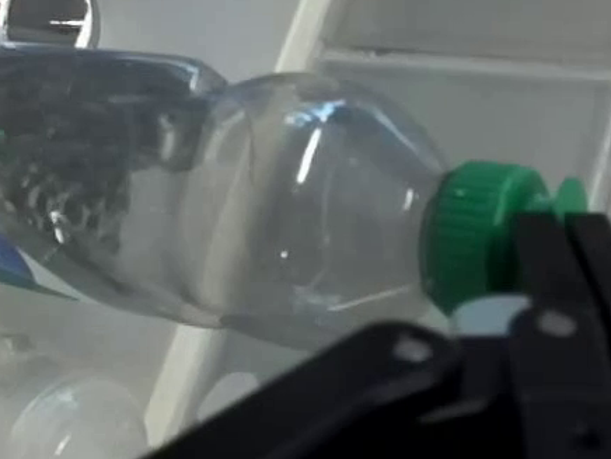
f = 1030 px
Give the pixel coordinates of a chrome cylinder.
(46, 0)
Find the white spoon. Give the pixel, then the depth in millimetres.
no white spoon in view
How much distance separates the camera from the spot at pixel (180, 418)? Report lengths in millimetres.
about 289 millimetres
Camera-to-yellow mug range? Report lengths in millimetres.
no yellow mug in view
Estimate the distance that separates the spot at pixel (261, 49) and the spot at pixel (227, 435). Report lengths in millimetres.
about 224 millimetres
